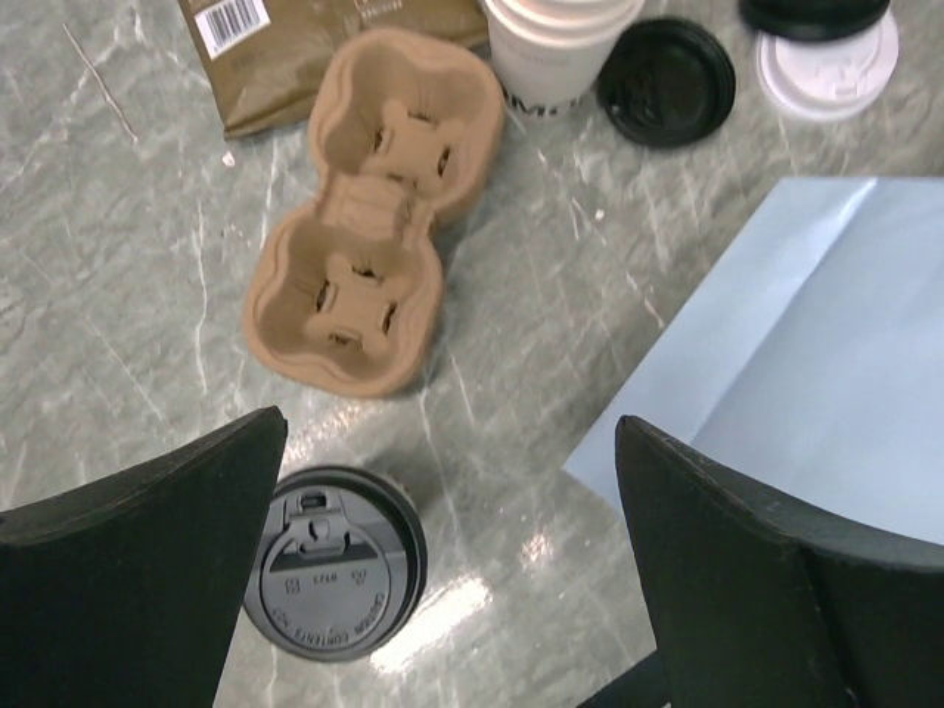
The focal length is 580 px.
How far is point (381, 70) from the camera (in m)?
0.35
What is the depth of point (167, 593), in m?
0.09
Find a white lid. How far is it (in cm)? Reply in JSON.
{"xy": [820, 81], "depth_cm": 37.5}
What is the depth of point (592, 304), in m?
0.39
